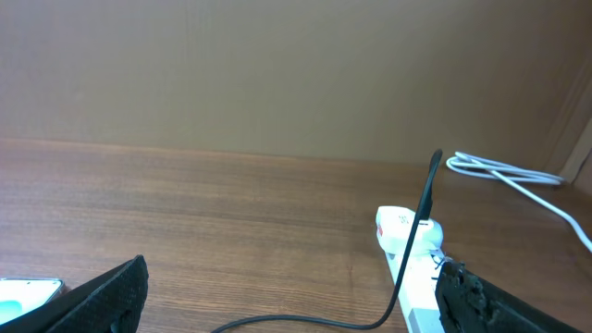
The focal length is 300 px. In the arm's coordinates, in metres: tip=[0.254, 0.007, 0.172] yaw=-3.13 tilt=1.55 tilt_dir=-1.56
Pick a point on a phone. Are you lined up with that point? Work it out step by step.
Phone: at (25, 294)
Where the gripper would land if lowered straight down: below the image
Offset right in the image ≈ -0.248 m
Offset up in the image ≈ 0.131 m
Image right, in the arm's axes = (cos(yaw), sin(yaw)) = (cos(-3.13), sin(-3.13)) = (-1.000, -0.012)
Image up, in the arm's axes = (-sin(yaw), cos(yaw)) = (0.012, -1.000)
Move = offset right × image right + offset up × image up = -0.248 × (-1.000, -0.012) + 0.131 × (0.012, -1.000) = (0.250, -0.128) m
New position = tip + move = (0.254, 0.007) + (0.250, -0.128) = (0.504, -0.121) m
Distance to move = √(0.250² + (-0.128)²) = 0.281 m
Lined up (within 0.02 m)? 0.281 ≥ 0.02, so no
